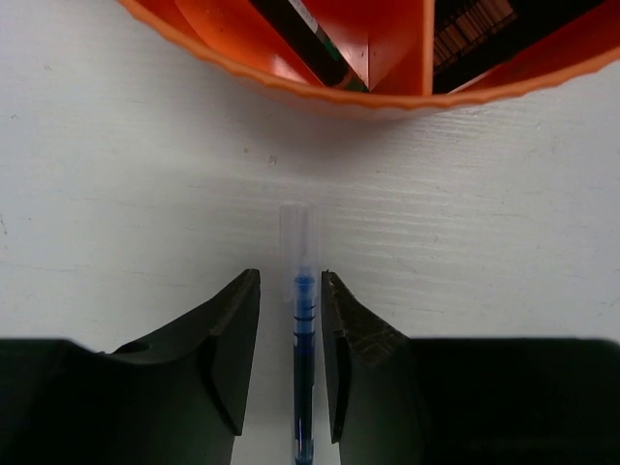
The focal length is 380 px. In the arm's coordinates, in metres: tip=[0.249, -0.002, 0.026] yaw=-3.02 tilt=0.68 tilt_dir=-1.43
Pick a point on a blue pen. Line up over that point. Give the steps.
Blue pen: at (297, 228)
Going straight down, the gripper lands at: (291, 265)
Error right in the picture ≈ 0.003 m
Error up in the picture ≈ 0.017 m
Picture right, in the arm's axes = (cos(yaw), sin(yaw)) = (cos(-3.02), sin(-3.02)) = (-0.993, -0.121)
Picture up, in the arm's axes = (-sin(yaw), cos(yaw)) = (0.121, -0.993)
Move = error right × picture right + error up × picture up = 0.003 × (-0.993, -0.121) + 0.017 × (0.121, -0.993) = (-0.001, -0.017) m
Goal = tip + move = (0.249, -0.002) + (-0.001, -0.017) = (0.248, -0.019) m
Length of the move = √((-0.001)² + (-0.017)²) = 0.017 m
Lined up to begin with (within 0.02 m)? 0.017 < 0.02, so yes
